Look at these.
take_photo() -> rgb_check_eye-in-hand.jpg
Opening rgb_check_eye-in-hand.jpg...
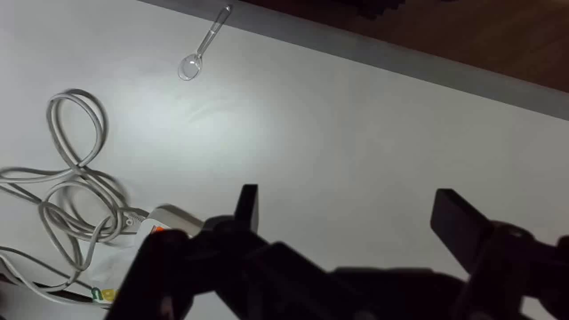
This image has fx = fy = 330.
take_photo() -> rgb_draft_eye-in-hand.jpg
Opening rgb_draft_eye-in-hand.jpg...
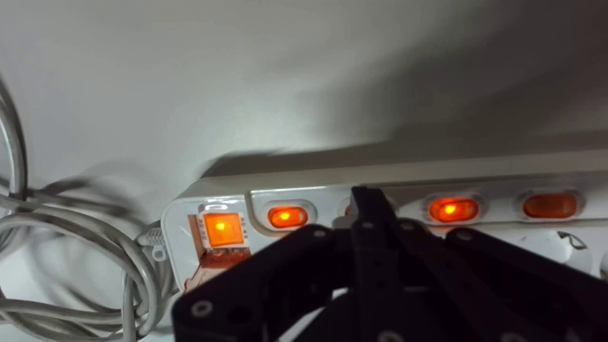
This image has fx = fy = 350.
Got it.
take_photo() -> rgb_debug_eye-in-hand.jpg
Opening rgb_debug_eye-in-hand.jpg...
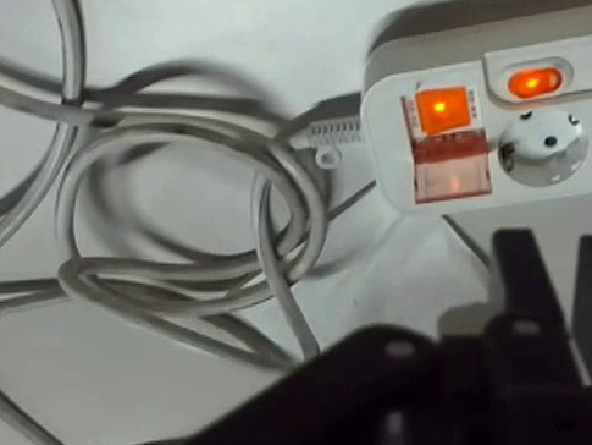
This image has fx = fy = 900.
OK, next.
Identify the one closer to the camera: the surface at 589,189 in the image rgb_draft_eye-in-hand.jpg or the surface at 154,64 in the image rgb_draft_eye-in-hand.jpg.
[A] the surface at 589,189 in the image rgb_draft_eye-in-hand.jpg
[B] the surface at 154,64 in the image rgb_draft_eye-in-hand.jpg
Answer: A
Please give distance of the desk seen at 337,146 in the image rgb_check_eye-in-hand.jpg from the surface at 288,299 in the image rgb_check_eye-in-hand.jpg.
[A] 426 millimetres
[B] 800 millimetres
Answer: A
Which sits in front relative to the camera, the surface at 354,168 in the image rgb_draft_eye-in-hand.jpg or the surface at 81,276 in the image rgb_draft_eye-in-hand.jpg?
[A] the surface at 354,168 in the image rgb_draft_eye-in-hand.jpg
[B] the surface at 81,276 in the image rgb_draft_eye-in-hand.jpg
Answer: A
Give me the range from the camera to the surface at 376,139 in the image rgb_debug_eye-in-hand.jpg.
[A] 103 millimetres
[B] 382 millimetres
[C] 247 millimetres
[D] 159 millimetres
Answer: B
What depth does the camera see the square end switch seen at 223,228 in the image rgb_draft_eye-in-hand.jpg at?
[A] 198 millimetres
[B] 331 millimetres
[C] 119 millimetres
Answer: A
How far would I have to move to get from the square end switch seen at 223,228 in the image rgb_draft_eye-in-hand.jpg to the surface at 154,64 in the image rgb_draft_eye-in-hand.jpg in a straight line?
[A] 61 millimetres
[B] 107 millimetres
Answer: B
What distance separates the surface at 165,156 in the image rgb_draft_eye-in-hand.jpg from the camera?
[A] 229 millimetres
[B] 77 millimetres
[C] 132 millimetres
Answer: A
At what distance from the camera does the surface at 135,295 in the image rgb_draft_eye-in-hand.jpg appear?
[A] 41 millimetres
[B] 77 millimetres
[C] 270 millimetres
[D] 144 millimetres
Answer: C
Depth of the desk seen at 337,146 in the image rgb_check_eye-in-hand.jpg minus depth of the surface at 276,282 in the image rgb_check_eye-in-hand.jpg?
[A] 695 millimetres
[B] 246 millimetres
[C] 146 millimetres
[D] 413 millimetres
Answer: D
